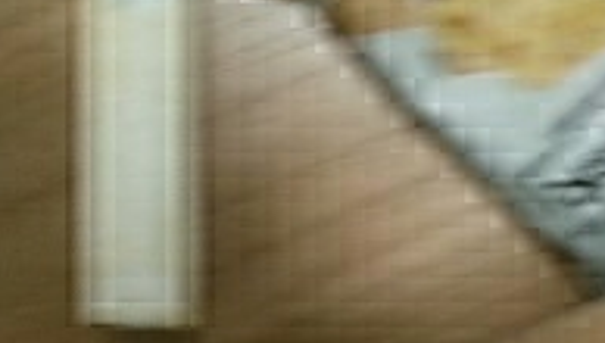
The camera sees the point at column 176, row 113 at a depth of 0.30m.
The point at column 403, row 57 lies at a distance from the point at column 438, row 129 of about 0.03m.
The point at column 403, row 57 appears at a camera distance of 0.30m.
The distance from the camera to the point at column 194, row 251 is 0.33m.
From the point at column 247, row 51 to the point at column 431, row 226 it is 0.09m.
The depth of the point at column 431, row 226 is 0.32m.
